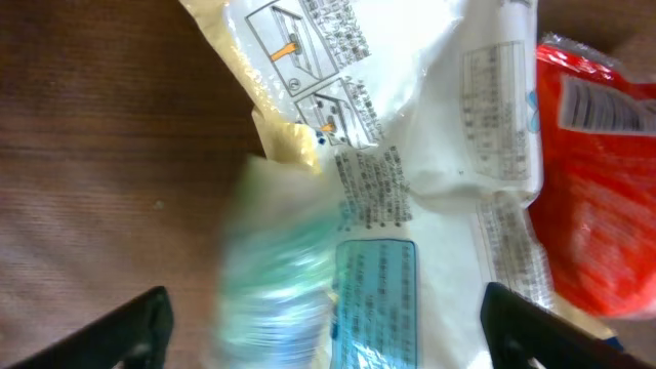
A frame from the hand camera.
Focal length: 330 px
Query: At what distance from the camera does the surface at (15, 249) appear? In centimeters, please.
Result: The camera is 16.4 cm from the surface at (15, 249).
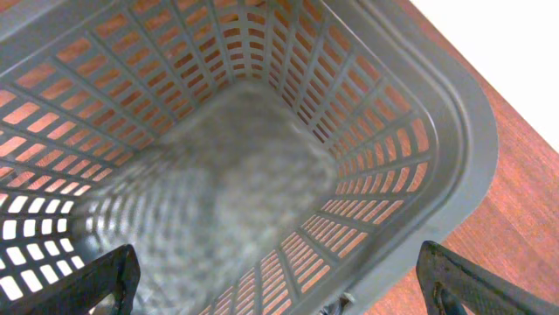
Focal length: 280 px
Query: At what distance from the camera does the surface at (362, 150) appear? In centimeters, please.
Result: The camera is 33.1 cm from the surface at (362, 150).
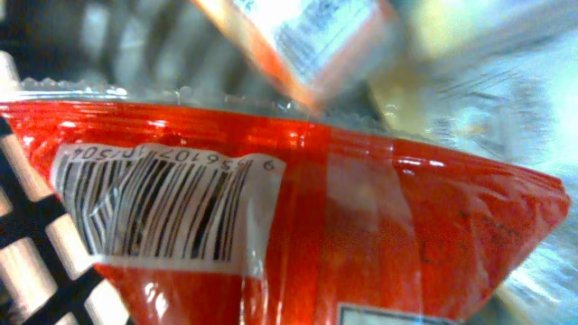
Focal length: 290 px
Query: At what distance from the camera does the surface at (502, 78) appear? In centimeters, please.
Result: The camera is 10.6 cm from the surface at (502, 78).
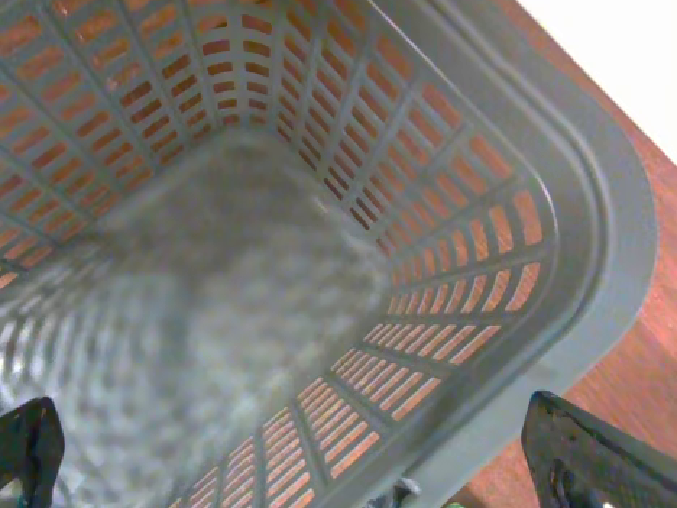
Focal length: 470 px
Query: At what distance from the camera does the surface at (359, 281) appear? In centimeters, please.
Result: The camera is 42.8 cm from the surface at (359, 281).
